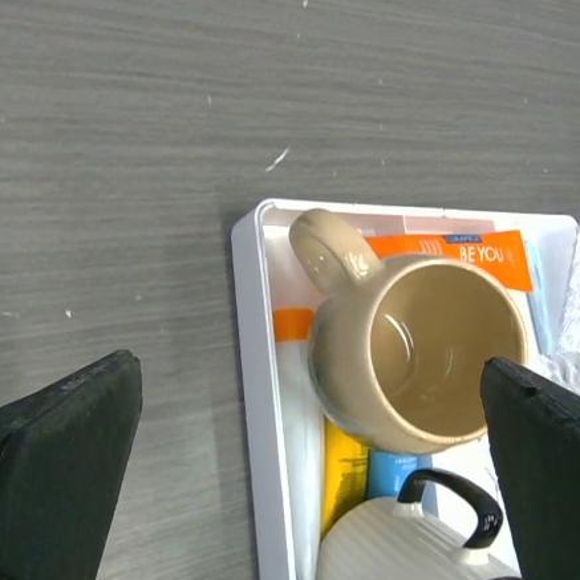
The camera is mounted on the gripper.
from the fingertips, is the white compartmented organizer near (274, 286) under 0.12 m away no
